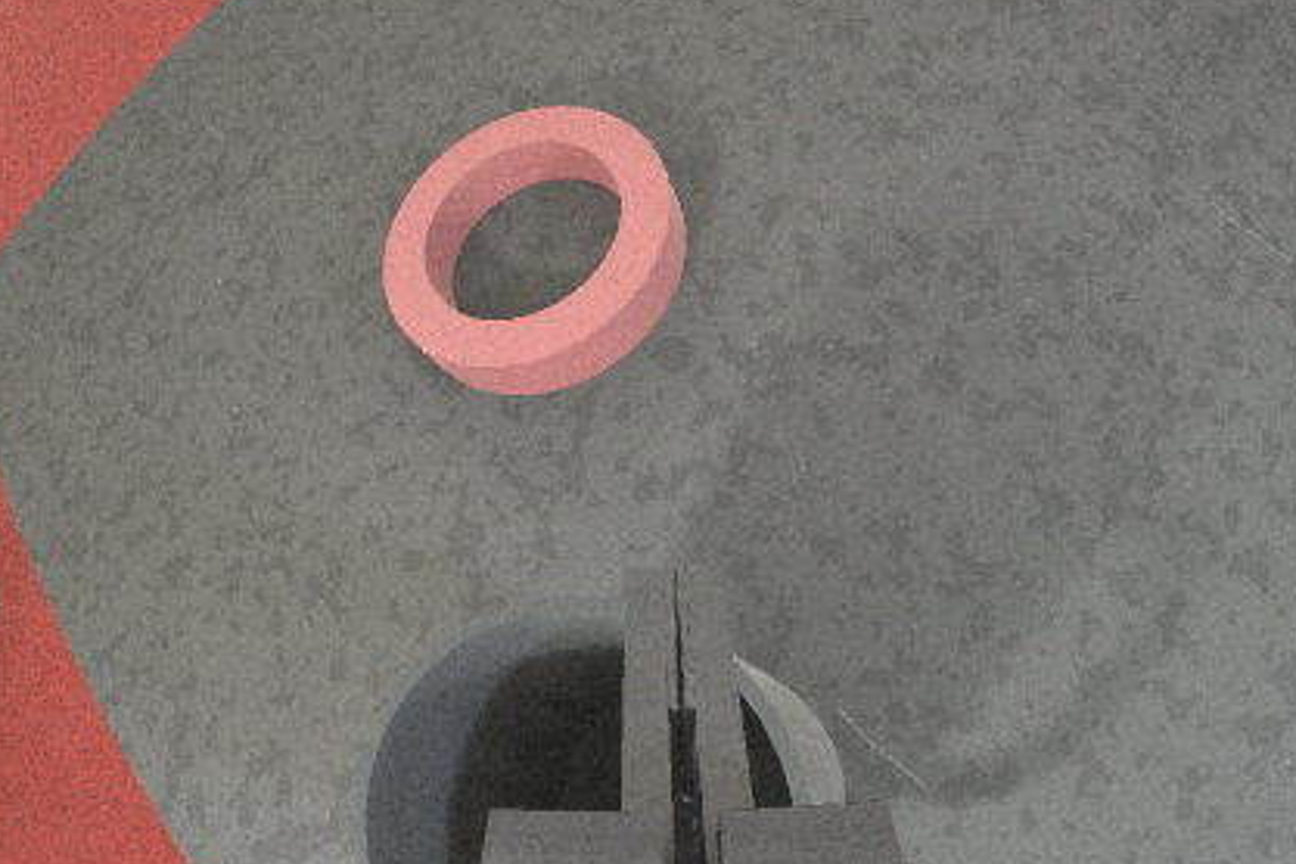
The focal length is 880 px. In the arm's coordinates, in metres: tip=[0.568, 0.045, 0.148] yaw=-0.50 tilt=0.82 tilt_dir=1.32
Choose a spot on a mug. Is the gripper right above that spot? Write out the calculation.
Mug: pixel (554, 747)
Spot straight below the gripper: (789, 684)
Gap right in the image ≈ -0.065 m
Gap up in the image ≈ -0.017 m
Image right, in the arm's axes = (cos(yaw), sin(yaw)) = (cos(-0.50), sin(-0.50)) = (0.878, -0.479)
Image up, in the arm's axes = (-sin(yaw), cos(yaw)) = (0.479, 0.878)
Move = gap right × image right + gap up × image up = -0.065 × (0.878, -0.479) + (-0.017) × (0.479, 0.878) = (-0.065, 0.016) m
Goal = tip + move = (0.568, 0.045) + (-0.065, 0.016) = (0.503, 0.061) m
Length of the move = √((-0.065)² + 0.016²) = 0.067 m
Lined up (within 0.02 m)? 0.067 ≥ 0.02, so no
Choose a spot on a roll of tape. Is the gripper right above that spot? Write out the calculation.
Roll of tape: pixel (573, 324)
Spot straight below the gripper: (789, 684)
Gap right in the image ≈ -0.061 m
Gap up in the image ≈ 0.115 m
Image right, in the arm's axes = (cos(yaw), sin(yaw)) = (cos(-0.50), sin(-0.50)) = (0.878, -0.479)
Image up, in the arm's axes = (-sin(yaw), cos(yaw)) = (0.479, 0.878)
Move = gap right × image right + gap up × image up = -0.061 × (0.878, -0.479) + 0.115 × (0.479, 0.878) = (0.002, 0.130) m
Goal = tip + move = (0.568, 0.045) + (0.002, 0.130) = (0.570, 0.175) m
Length of the move = √(0.002² + 0.130²) = 0.130 m
Lined up (within 0.02 m)? 0.130 ≥ 0.02, so no
